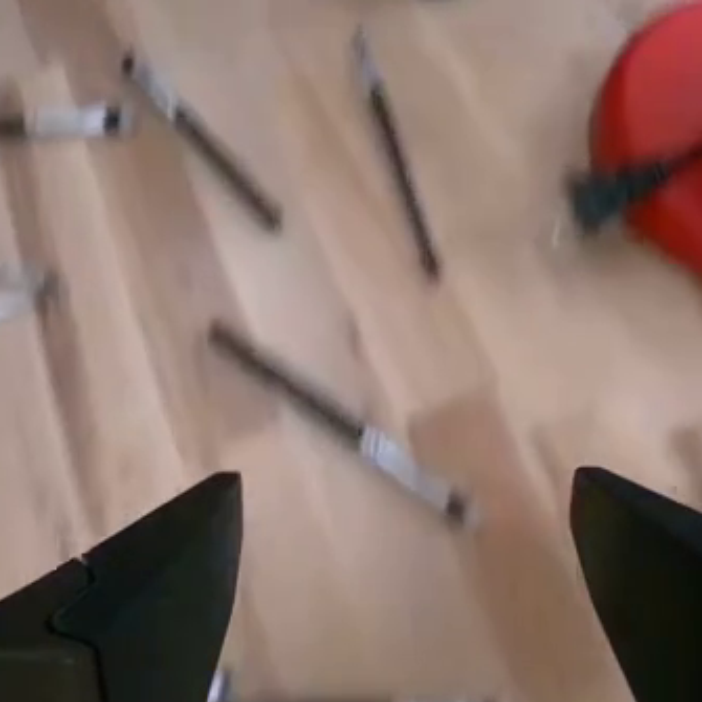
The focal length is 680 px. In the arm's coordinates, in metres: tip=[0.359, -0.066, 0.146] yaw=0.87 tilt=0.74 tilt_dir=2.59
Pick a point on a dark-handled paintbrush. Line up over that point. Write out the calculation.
Dark-handled paintbrush: at (380, 449)
Where the gripper would land: (441, 578)
Error right in the image ~ -0.022 m
Error up in the image ~ 0.048 m
Image right, in the arm's axes = (cos(yaw), sin(yaw)) = (cos(0.87), sin(0.87)) = (0.645, 0.764)
Image up, in the arm's axes = (-sin(yaw), cos(yaw)) = (-0.764, 0.645)
Move = error right * image right + error up * image up = -0.022 * (0.645, 0.764) + 0.048 * (-0.764, 0.645) = (-0.051, 0.014) m
Target = tip + move = (0.359, -0.066) + (-0.051, 0.014) = (0.308, -0.052) m
Distance to move = sqrt((-0.051)**2 + 0.014**2) = 0.053 m
Lined up before moving (within 0.02 m)? 0.053 >= 0.02, so no
